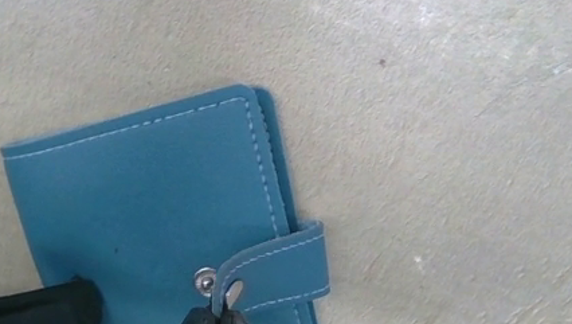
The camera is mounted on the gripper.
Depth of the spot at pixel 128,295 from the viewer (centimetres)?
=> 17.0cm
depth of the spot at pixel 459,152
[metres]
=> 0.176m
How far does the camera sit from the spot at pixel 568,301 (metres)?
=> 0.191m
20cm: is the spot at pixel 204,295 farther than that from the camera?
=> Nope
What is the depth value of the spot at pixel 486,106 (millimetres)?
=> 173mm
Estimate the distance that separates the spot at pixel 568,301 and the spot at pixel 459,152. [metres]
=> 0.063m
